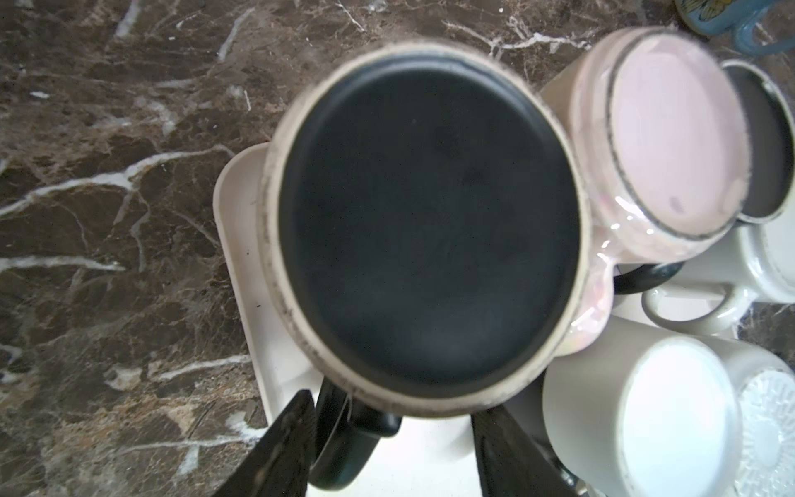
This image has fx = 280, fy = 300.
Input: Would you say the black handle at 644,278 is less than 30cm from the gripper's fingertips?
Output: Yes
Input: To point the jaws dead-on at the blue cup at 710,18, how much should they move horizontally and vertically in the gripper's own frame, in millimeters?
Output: It's 315mm right and 156mm up in the gripper's frame.
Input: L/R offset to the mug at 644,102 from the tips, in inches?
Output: From here, 3.5in right.
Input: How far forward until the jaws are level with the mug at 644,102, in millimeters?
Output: I'd say 44mm.
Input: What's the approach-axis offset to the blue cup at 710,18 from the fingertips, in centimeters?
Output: Roughly 27.3cm ahead of the tips.
